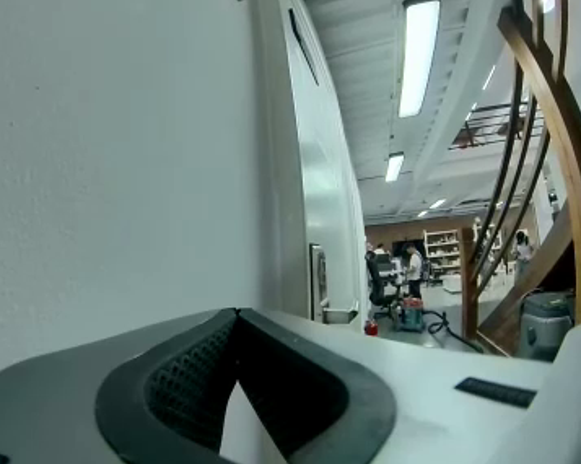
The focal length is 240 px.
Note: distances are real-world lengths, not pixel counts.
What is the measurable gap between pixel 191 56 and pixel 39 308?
18.1cm

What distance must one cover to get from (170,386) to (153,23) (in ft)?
0.616

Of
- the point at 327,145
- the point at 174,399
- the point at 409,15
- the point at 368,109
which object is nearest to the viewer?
the point at 174,399

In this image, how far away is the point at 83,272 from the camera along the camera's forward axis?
7.3 cm

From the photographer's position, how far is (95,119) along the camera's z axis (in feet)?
0.248

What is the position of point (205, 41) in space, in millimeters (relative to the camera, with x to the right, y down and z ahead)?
(-65, -159, 159)

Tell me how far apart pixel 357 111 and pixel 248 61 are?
2734mm

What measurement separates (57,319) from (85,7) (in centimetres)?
14.0

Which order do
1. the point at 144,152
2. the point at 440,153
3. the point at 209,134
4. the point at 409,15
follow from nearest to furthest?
1. the point at 144,152
2. the point at 209,134
3. the point at 409,15
4. the point at 440,153

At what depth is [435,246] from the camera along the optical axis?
561.9 centimetres

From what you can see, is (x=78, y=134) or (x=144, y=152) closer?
(x=78, y=134)

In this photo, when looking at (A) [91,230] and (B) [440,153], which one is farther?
(B) [440,153]

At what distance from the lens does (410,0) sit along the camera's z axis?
0.930m

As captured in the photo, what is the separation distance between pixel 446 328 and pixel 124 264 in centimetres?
434.4

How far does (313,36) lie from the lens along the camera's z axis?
96.2 centimetres

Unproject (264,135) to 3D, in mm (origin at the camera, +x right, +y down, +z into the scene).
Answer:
(-27, -110, 267)

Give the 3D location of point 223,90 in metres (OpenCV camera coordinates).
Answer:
(-0.055, -0.123, 0.185)

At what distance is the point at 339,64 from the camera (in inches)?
70.72

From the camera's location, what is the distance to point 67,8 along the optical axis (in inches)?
2.02

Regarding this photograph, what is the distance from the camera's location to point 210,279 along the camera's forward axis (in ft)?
0.510

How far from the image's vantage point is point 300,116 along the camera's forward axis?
0.472m

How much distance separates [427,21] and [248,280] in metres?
1.658

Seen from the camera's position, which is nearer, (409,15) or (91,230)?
(91,230)
